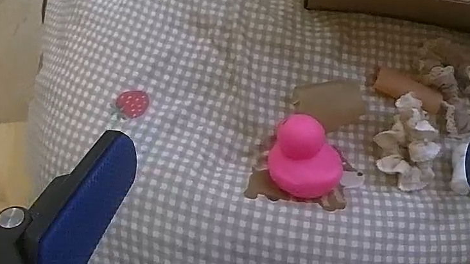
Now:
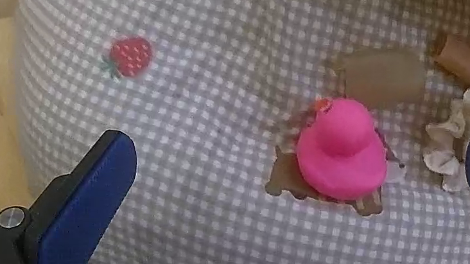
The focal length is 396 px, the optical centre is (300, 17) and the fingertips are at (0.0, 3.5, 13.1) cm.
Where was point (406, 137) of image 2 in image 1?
[360, 152]
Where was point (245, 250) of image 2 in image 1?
[231, 246]
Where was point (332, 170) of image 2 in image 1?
[296, 171]
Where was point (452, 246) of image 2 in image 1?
[418, 234]
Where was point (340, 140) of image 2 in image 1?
[299, 144]
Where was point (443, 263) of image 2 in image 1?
[412, 249]
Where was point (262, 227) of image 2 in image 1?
[244, 223]
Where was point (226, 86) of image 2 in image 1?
[208, 124]
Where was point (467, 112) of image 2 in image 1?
[403, 118]
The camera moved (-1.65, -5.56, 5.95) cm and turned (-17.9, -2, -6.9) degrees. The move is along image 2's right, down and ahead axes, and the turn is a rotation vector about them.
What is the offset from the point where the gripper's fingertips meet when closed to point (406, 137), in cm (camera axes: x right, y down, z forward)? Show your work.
Same point in image 1: (360, 152)
Lens distortion: small
Corrected for the turn = (360, 152) rotated by (17.9, 2, 6.9) degrees = (362, 31)
Parallax in y = 31 - 137 = -106 px
Pixels from centre = 31 - 17 = 14 px
Depth = (focal length × move down - pixels from centre × move ahead) / parallax = (396 × (-5.56) - 14 × 5.95) / (-106) = (-2201.76 - 83.3) / (-106) = -2285.06 / (-106) = 21.6 cm
Right of the camera ≈ 6.1 cm
Down from the camera ≈ 6.9 cm
From the fingertips = (right, down, depth) - fingertips = (6.1, 6.9, 21.6) - (0.0, 3.5, 13.1) = (6.1, 3.4, 8.5) cm
Between the fingers? no
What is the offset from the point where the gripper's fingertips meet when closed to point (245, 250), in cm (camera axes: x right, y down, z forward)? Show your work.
Same point in image 1: (231, 246)
Lens distortion: noticeable, but triangulation still works here
Corrected for the turn = (231, 246) rotated by (17.9, 2, 6.9) degrees = (235, 94)
Parallax in y = 94 - 250 = -156 px
Pixels from centre = 94 - 17 = 77 px
Depth = (focal length × move down - pixels from centre × move ahead) / parallax = (396 × (-5.56) - 77 × 5.95) / (-156) = (-2201.76 - 458.15) / (-156) = -2659.91 / (-156) = 17.1 cm
Right of the camera ≈ -2.7 cm
Down from the camera ≈ 11.5 cm
From the fingertips = (right, down, depth) - fingertips = (-2.7, 11.5, 17.1) - (0.0, 3.5, 13.1) = (-2.7, 8.0, 4.0) cm
Between the fingers? no
